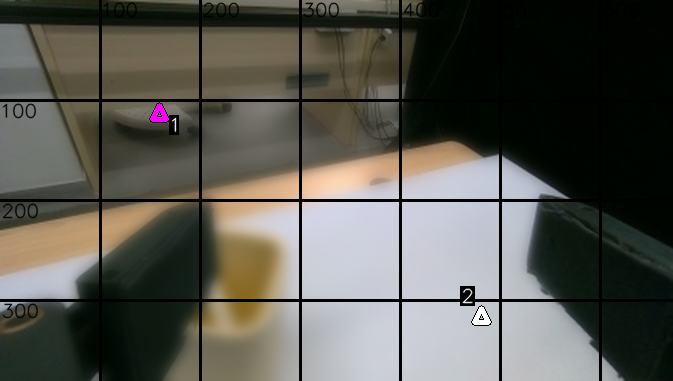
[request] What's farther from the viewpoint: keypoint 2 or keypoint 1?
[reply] keypoint 1
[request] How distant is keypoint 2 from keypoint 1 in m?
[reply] approx. 1.72 m
